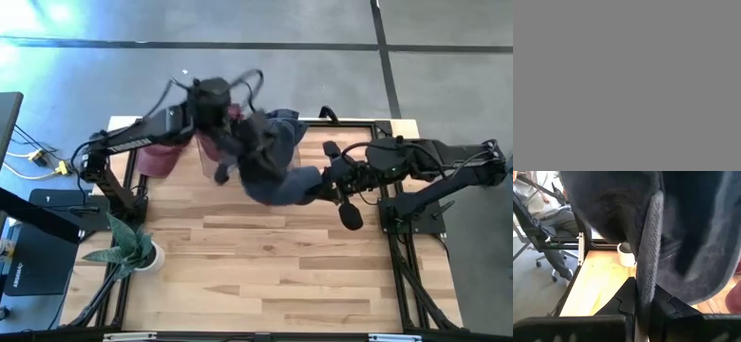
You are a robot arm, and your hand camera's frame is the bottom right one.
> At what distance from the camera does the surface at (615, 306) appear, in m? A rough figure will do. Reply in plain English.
The surface at (615, 306) is at a depth of 0.06 metres.
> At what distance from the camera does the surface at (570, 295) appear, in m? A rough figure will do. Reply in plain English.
The surface at (570, 295) is at a depth of 0.61 metres.
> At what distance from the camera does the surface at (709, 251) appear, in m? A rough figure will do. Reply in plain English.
The surface at (709, 251) is at a depth of 0.14 metres.
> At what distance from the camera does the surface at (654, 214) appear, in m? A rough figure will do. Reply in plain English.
The surface at (654, 214) is at a depth of 0.07 metres.
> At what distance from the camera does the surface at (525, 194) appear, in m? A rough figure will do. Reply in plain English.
The surface at (525, 194) is at a depth of 1.36 metres.
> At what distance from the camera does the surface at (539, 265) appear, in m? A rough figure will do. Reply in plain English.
The surface at (539, 265) is at a depth of 2.13 metres.
